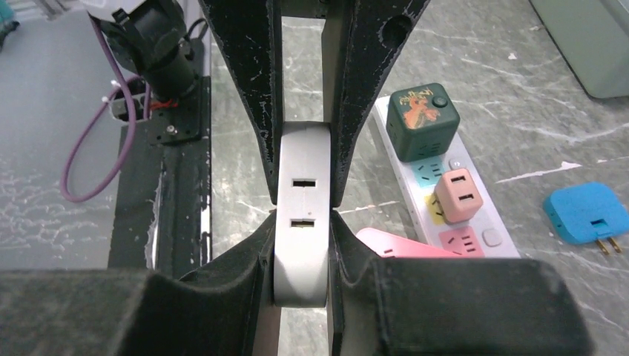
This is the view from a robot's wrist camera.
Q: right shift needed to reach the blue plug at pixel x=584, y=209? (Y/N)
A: Y.
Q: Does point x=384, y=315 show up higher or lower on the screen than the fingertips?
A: Point x=384, y=315 is lower in the picture.
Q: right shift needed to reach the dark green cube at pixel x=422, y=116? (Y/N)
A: Y.
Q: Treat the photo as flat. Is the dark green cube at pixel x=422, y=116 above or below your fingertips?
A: In the photo, the dark green cube at pixel x=422, y=116 is above the fingertips.
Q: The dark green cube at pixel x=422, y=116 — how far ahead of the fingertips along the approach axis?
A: Around 162 mm forward.
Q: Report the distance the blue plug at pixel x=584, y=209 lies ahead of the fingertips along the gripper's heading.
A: 104 mm from the fingertips.
